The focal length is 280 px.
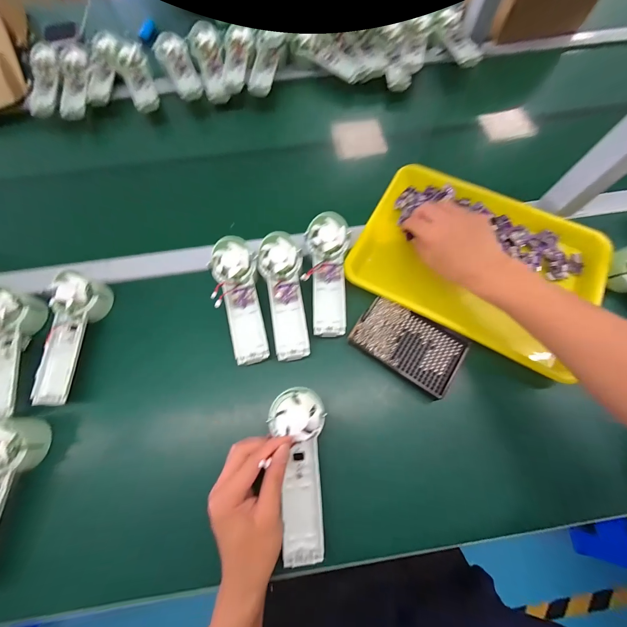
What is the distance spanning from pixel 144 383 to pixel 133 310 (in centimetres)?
12.6

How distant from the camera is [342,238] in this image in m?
0.40

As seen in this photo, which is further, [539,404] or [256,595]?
[539,404]

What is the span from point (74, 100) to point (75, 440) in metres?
0.59

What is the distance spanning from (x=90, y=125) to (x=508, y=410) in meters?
0.88

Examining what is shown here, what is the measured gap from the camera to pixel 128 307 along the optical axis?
436 millimetres

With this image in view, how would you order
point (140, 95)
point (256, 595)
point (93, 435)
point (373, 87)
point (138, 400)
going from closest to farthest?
point (256, 595)
point (93, 435)
point (138, 400)
point (140, 95)
point (373, 87)

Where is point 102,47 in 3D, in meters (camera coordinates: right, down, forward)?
(-0.412, -0.520, 0.537)

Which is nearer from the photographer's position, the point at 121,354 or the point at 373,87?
the point at 121,354

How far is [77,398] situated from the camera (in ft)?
1.25

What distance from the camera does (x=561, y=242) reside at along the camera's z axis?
0.42m

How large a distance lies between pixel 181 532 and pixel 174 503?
50 millimetres

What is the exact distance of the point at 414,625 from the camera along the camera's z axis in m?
0.30

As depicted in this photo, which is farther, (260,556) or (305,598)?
(305,598)

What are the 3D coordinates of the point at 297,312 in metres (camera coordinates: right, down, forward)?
(-0.022, -0.001, 0.377)

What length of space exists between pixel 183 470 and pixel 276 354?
34.1 centimetres

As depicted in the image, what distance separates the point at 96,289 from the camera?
1.271 ft

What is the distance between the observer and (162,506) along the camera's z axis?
1.562 feet

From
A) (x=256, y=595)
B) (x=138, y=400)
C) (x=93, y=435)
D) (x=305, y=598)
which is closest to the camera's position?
(x=256, y=595)

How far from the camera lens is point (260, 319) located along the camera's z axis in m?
0.38

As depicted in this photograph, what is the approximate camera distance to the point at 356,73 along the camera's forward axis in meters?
0.54

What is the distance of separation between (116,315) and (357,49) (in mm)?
685

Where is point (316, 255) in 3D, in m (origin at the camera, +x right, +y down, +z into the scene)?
(0.004, -0.085, 0.401)
